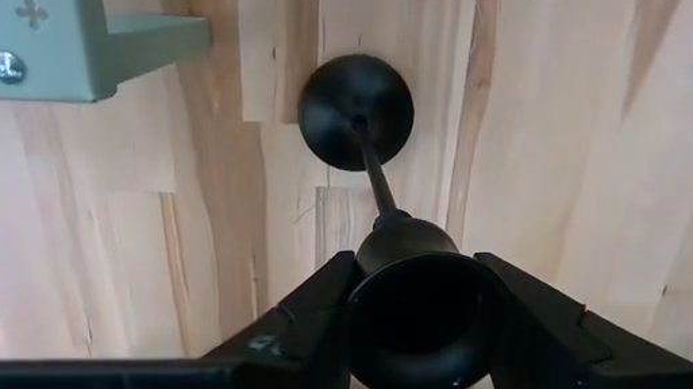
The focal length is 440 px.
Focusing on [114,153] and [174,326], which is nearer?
[114,153]

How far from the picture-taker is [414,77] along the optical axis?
0.863 ft

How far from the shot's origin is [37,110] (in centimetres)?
26.9

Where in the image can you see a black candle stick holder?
(374, 189)

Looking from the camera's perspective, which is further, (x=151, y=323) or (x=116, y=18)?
(x=151, y=323)

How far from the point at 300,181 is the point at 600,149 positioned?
0.200 metres

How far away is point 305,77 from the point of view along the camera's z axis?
26.5cm

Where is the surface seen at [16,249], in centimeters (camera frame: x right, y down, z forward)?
(-21.9, 3.7, 30.5)

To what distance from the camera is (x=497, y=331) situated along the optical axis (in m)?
0.085

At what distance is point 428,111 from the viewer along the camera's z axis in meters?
0.271

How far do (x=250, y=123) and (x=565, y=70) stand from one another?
19.6 centimetres

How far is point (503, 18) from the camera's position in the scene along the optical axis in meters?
0.250

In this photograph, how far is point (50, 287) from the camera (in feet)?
1.036

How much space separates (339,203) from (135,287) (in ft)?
0.516

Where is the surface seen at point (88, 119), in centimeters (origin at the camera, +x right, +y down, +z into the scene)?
(-15.3, -4.5, 27.2)

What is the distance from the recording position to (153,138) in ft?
0.907

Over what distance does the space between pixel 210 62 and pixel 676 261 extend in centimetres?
35.8

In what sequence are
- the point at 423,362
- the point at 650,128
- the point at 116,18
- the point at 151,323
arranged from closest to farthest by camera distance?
the point at 423,362
the point at 116,18
the point at 650,128
the point at 151,323
